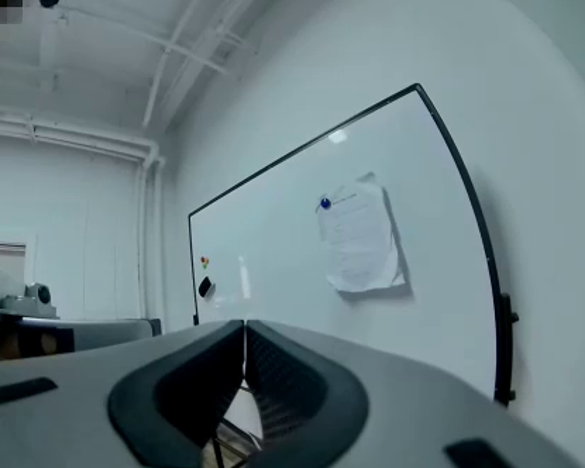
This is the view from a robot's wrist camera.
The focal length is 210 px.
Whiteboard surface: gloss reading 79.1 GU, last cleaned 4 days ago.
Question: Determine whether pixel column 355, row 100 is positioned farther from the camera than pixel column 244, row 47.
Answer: no

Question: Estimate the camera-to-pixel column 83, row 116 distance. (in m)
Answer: 1.43 meters

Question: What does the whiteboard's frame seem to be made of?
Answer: It seems to be made of black metal or plastic.

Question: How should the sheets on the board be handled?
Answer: Hold them gently while removing the magnet so they don't tear or fall.

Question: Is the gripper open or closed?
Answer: It looks closed.

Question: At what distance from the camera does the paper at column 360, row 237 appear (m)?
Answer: 0.58 meters

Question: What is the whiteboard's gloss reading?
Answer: 79.1 GU

